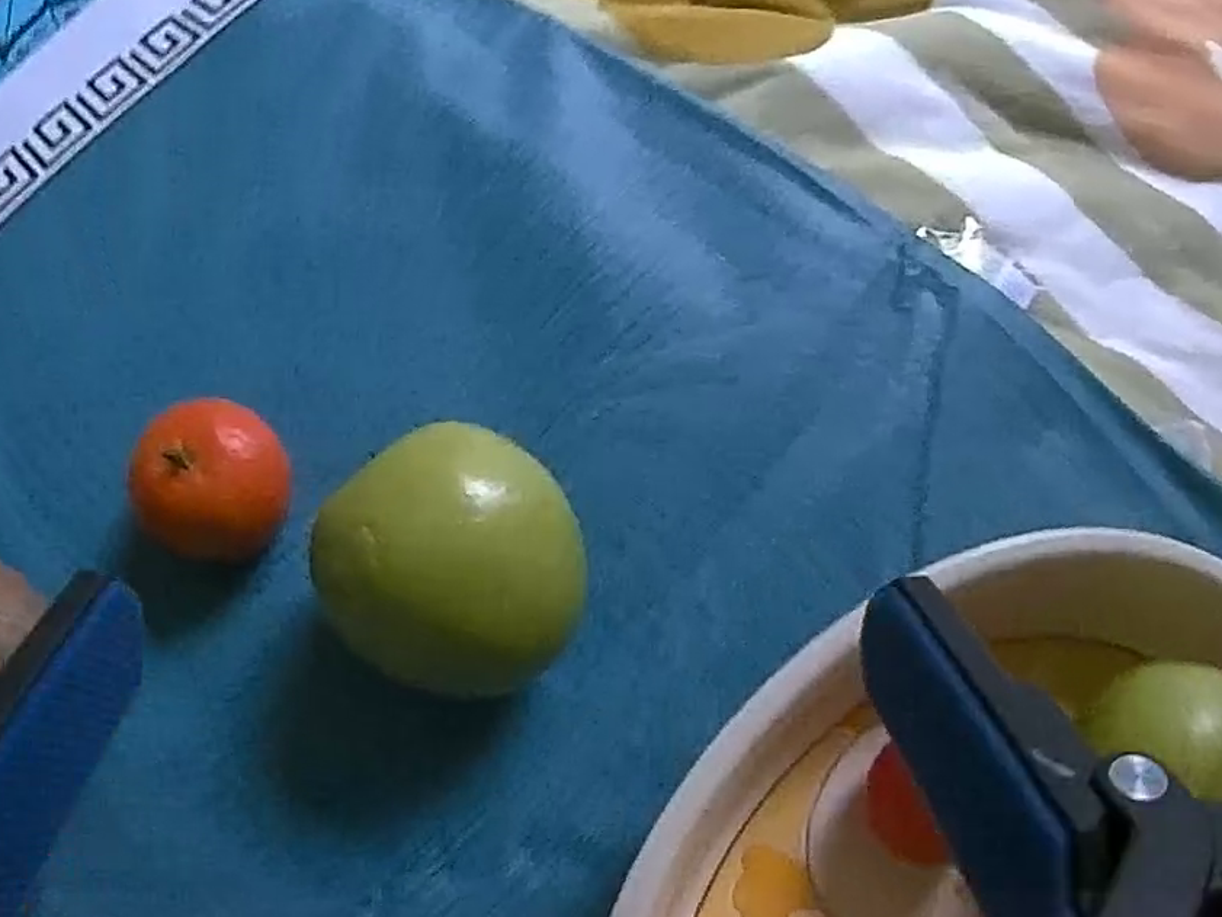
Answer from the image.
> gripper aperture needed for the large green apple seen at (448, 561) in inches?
2.0 inches
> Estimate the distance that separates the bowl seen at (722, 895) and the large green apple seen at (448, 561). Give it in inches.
3.7 inches
